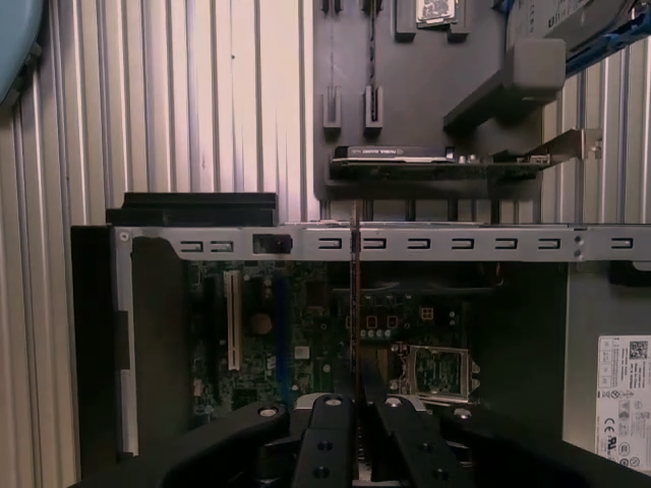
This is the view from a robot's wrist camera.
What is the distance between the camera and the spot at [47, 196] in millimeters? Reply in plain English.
Roughly 362 millimeters.
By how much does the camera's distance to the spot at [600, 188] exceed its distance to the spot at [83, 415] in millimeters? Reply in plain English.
163 millimeters more distance.
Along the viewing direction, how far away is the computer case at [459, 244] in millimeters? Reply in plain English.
Around 200 millimeters.
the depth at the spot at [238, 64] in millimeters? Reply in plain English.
Looks like 357 millimeters.
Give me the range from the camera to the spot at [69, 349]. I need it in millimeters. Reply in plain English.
Depth: 371 millimeters.
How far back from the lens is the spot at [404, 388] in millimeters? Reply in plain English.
Its depth is about 361 millimeters.
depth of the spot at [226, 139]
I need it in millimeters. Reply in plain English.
Its depth is about 361 millimeters.
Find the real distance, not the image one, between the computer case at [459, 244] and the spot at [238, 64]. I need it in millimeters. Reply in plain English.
About 268 millimeters, straight-line.
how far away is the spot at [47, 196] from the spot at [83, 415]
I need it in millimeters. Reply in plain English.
roughly 241 millimeters
